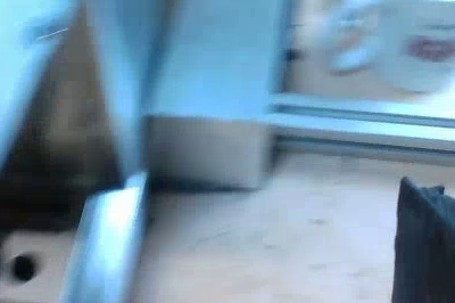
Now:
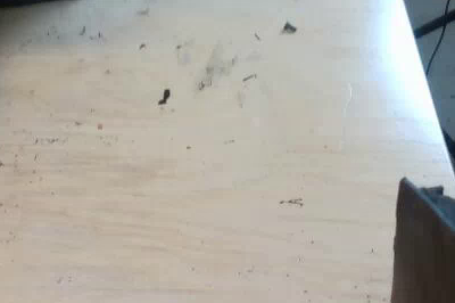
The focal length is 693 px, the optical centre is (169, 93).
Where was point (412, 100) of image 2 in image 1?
out of view
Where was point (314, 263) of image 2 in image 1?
out of view
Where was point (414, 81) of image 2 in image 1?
out of view
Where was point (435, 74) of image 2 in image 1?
out of view
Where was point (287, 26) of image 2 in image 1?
out of view
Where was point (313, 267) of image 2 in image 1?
out of view
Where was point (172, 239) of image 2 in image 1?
out of view
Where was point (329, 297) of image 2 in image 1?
out of view
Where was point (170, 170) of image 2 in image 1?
out of view
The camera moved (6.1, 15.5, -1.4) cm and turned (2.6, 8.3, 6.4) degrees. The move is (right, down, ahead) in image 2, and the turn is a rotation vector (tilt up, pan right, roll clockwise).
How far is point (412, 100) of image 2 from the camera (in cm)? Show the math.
In image 1: out of view, so can't triangulate
Depth ≈ 41.7 cm
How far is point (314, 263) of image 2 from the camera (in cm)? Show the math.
In image 1: out of view, so can't triangulate
Depth ≈ 35.3 cm
